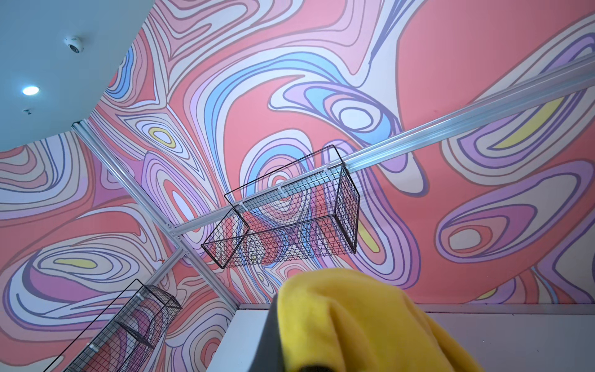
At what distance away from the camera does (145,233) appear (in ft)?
2.727

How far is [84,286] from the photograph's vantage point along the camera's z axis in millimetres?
662

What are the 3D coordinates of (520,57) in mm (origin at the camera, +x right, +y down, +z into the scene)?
(340, -173, 302)

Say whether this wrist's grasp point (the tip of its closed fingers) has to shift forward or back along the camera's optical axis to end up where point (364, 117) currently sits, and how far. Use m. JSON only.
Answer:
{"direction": "forward", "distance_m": 0.326}

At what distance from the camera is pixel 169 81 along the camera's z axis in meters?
0.565

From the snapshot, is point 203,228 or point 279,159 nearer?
point 279,159

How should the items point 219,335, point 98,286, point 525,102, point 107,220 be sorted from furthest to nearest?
point 219,335 > point 107,220 > point 98,286 > point 525,102

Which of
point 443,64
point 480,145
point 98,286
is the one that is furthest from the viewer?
point 98,286

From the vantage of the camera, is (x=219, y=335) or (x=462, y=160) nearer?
(x=462, y=160)

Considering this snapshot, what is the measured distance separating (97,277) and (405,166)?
96.8cm

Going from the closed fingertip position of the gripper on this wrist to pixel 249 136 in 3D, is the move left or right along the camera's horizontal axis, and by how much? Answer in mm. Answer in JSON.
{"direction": "left", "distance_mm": 95}

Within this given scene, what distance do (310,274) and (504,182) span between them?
1.600 ft

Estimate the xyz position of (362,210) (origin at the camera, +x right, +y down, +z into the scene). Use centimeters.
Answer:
(19.3, 6.2, 53.0)

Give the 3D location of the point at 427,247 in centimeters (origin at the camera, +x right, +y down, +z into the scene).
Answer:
(34.4, 14.2, 50.6)

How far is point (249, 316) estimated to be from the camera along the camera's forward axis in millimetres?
901

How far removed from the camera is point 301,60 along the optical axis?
41.7 centimetres

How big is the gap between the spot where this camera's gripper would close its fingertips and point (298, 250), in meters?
0.621

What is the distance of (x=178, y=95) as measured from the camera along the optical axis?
0.575 meters

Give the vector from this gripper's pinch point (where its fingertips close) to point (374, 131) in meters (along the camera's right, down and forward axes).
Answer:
(0.182, -0.153, 0.331)

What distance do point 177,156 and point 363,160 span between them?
0.585 m

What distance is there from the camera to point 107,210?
76.2cm

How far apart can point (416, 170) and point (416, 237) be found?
171mm

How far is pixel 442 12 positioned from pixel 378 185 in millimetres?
297

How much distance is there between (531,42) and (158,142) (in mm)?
869

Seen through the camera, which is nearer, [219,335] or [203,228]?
[203,228]

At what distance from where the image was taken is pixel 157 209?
2.873ft

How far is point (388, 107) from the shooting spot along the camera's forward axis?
1.300 ft
